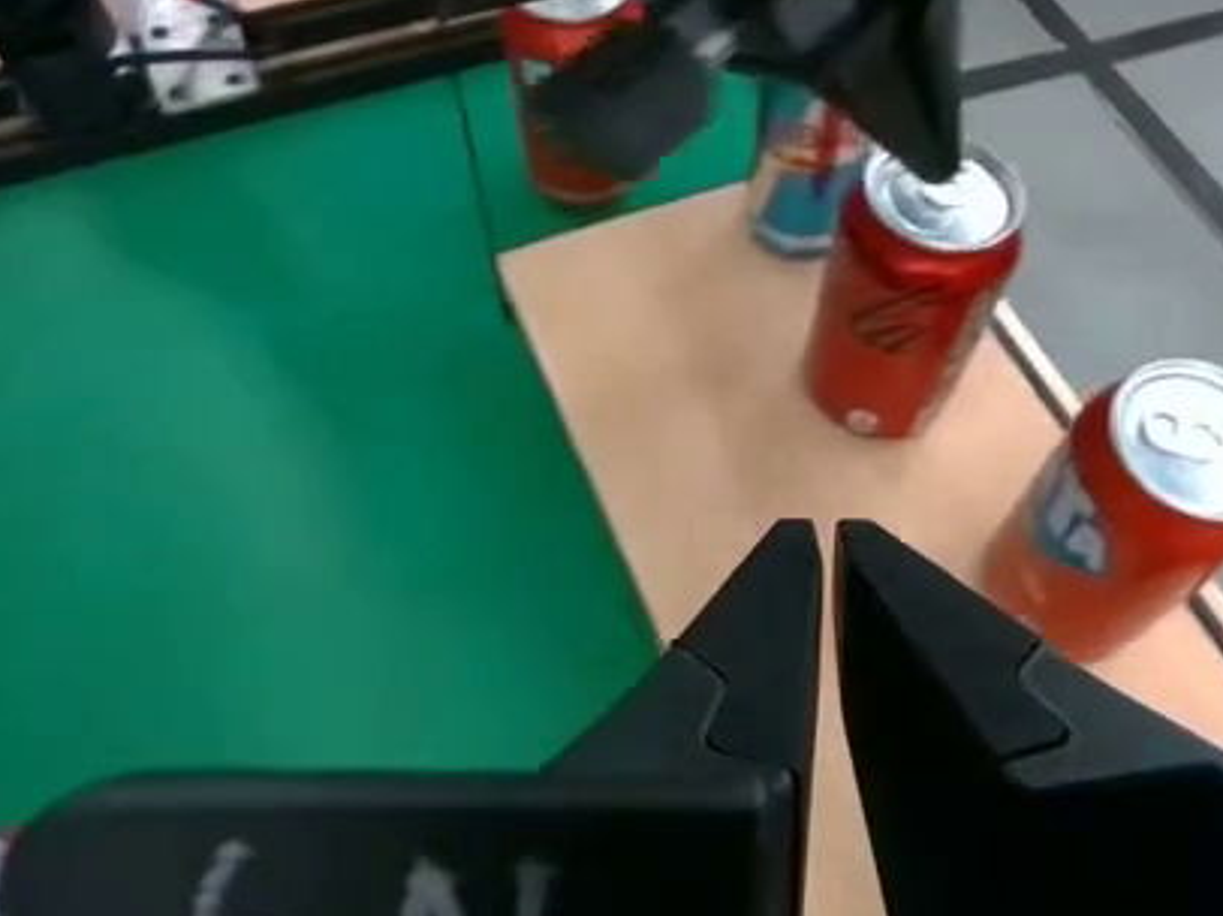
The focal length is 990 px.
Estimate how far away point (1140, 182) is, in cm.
174.4
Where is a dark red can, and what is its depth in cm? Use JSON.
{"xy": [914, 296], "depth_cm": 33.2}
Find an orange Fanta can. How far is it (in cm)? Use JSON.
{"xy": [1155, 504], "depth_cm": 27.7}
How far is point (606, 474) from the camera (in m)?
0.40
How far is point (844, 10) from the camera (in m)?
0.25
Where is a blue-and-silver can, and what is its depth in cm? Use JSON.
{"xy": [802, 179], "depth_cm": 42.0}
